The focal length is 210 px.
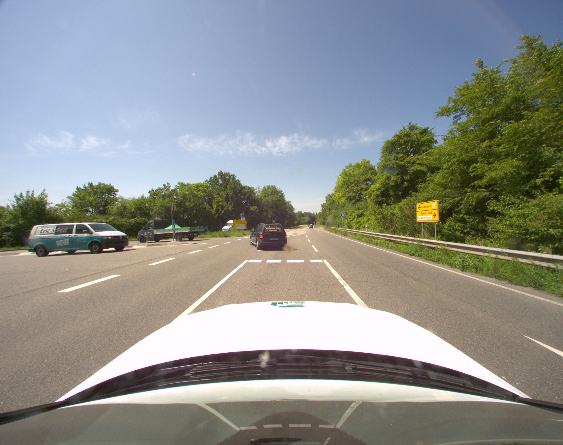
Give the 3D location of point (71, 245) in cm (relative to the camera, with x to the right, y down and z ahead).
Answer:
(-1283, 145, 1264)

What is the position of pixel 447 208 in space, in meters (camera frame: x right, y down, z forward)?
(9.62, -0.77, 12.51)

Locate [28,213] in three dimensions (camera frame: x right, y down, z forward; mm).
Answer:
(-33590, -981, 27574)

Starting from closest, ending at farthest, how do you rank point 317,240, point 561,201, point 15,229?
point 561,201 → point 317,240 → point 15,229

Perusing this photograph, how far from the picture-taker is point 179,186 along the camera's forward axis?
150 ft

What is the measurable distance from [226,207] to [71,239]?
35008 mm

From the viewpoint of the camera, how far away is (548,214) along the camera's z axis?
6.22 m

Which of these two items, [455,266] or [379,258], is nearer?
[455,266]

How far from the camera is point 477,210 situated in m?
10.3

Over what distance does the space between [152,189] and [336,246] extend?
4284cm

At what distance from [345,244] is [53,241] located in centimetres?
1805

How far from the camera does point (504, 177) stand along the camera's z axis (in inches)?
306

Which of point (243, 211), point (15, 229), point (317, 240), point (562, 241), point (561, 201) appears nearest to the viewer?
point (562, 241)

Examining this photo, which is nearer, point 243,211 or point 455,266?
point 455,266

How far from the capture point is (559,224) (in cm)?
639

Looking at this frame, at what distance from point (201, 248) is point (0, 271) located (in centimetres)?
746

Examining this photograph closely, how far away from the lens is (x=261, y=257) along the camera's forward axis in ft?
30.6

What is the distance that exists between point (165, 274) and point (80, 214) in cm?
3912

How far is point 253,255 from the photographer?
985 centimetres

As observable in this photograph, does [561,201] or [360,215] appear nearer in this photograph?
[561,201]

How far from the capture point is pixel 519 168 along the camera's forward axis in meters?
8.71

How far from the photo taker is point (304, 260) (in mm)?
8486

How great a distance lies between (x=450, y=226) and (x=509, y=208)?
11.7 feet
